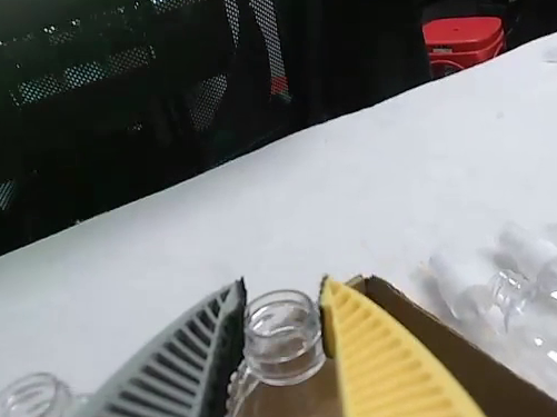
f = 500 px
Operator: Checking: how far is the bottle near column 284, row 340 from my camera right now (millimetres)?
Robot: about 130 mm
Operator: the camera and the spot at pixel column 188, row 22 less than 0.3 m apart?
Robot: no
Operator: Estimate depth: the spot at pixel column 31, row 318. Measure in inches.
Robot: about 16 in
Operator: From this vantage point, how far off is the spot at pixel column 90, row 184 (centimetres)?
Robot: about 59 cm
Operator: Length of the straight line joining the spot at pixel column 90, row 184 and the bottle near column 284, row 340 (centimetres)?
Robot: about 52 cm
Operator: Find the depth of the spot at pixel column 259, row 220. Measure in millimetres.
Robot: about 440 mm
